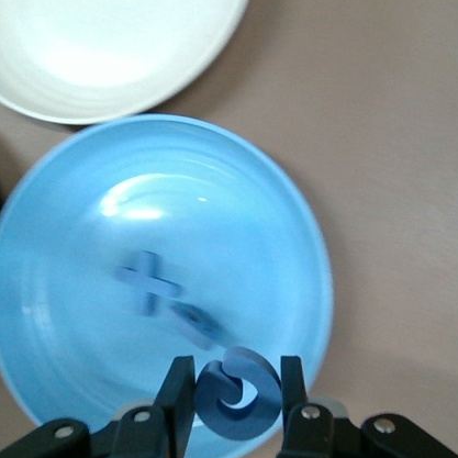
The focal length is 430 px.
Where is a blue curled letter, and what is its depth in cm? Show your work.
Position in the image: (220, 383)
Opposite edges: (207, 364), (269, 426)
Size in the image = sqrt((269 - 207)^2 + (426 - 364)^2) = 88 px
Physical size: about 3.0 cm
Depth = focal length * physical size / size in the image = 430 * 3.0 / 88 = 14.7 cm
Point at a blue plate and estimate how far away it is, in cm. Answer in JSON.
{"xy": [156, 215], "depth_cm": 25.9}
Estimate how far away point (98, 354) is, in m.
0.260
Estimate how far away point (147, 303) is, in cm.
25.5
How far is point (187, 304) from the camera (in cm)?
25.4
